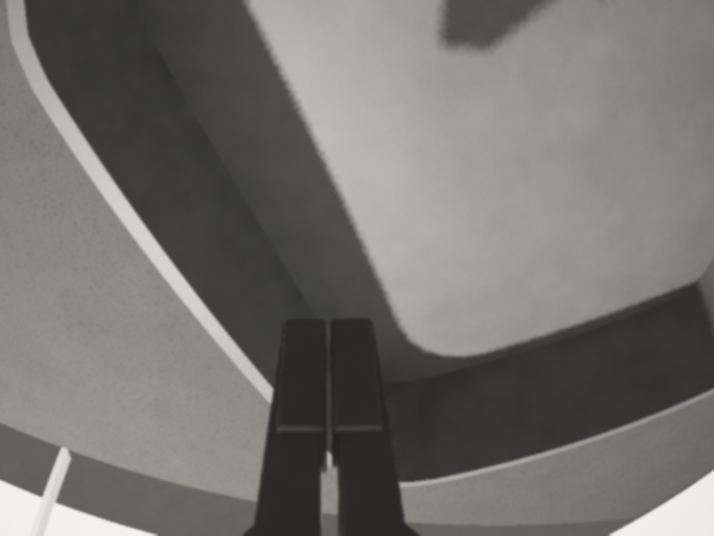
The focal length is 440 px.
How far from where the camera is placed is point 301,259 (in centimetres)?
21.8

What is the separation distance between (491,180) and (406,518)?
433 mm

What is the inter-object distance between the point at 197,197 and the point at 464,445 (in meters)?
0.193

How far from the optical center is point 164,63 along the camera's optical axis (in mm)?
152

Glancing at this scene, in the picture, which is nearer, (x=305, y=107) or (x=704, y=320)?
(x=305, y=107)

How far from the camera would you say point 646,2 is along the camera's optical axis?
13.6 cm

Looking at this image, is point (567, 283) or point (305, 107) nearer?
point (305, 107)

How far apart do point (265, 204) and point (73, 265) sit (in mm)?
127

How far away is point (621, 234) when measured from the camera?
0.212 m

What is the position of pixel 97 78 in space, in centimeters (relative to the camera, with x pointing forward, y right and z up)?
(10.9, -7.7, 5.8)

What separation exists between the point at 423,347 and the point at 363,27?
0.593ft

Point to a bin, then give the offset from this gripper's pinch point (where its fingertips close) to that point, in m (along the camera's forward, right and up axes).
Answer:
[452, 194], offset (0.097, 0.050, 0.051)

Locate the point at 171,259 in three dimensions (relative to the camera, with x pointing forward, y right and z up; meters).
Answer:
(0.127, -0.057, 0.003)

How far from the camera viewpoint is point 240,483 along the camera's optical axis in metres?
0.396

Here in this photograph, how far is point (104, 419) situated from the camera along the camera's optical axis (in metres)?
0.326

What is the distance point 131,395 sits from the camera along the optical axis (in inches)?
11.82

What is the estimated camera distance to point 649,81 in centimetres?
15.9
